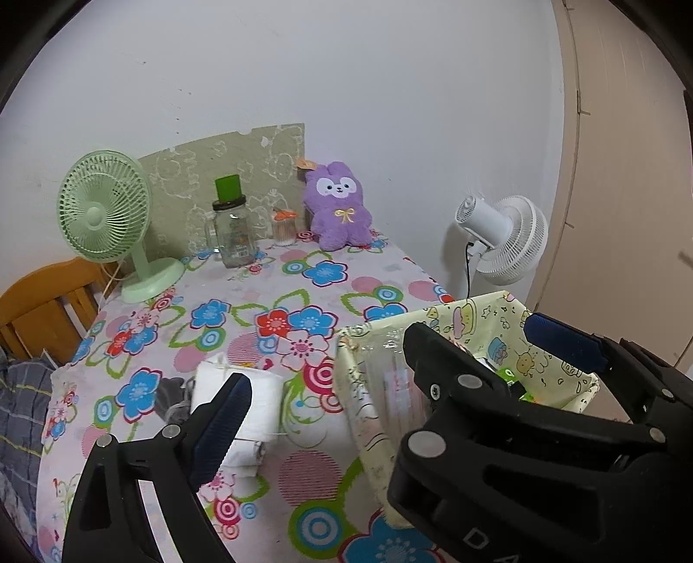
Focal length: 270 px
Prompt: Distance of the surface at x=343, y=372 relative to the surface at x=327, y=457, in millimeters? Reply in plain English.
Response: Straight-line distance, the surface at x=327, y=457 to the surface at x=343, y=372: 94 millimeters.

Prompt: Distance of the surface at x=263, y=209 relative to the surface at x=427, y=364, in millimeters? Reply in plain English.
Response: Straight-line distance, the surface at x=427, y=364 to the surface at x=263, y=209: 628 millimeters.

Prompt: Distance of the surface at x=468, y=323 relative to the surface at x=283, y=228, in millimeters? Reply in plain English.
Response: Straight-line distance, the surface at x=283, y=228 to the surface at x=468, y=323: 457 millimeters.

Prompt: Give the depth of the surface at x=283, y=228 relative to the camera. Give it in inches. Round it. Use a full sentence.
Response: The camera is separated from the surface at x=283, y=228 by 23 inches.

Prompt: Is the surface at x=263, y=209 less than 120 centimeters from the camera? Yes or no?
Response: yes

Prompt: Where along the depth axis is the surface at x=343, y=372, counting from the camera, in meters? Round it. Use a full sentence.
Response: Looking through the camera, the surface at x=343, y=372 is about 0.19 meters away.

